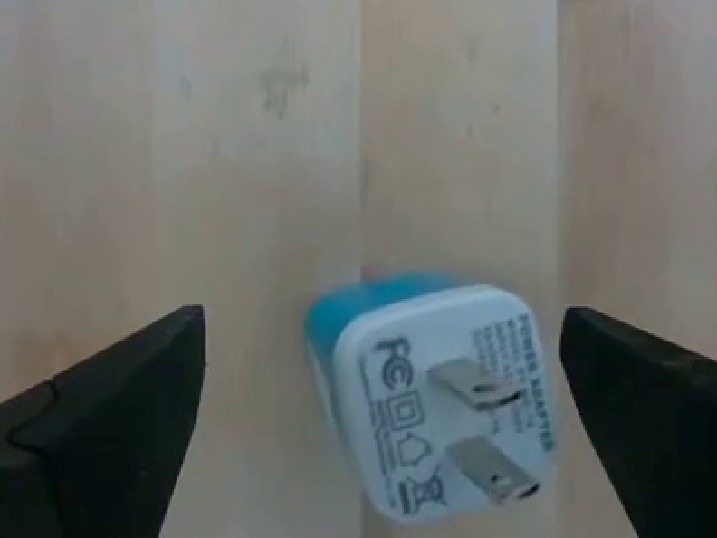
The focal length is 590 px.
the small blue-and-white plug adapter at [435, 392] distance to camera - 0.098 m
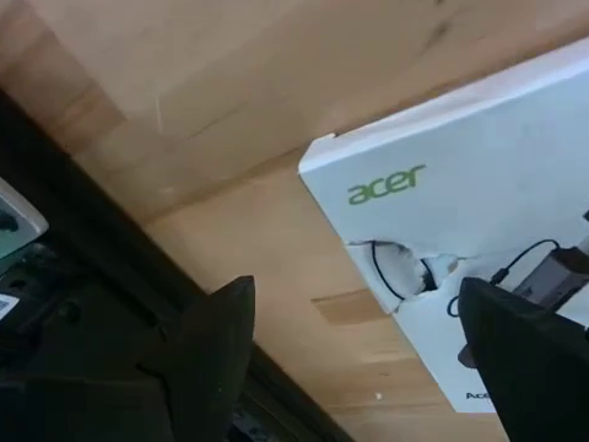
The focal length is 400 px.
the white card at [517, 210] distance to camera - 0.097 m
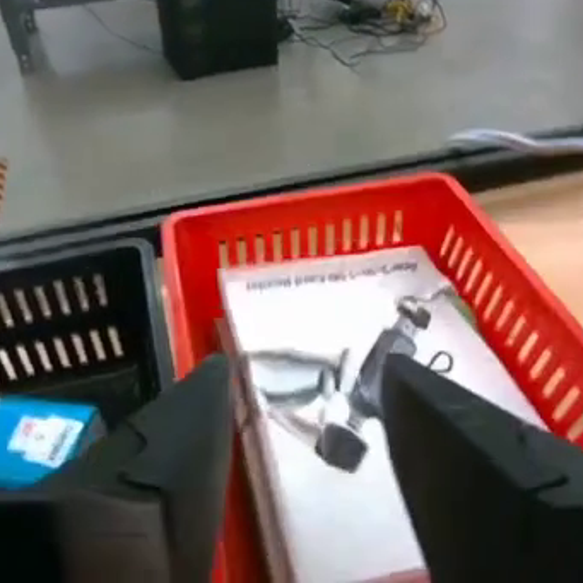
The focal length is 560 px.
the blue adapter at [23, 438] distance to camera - 0.168 m
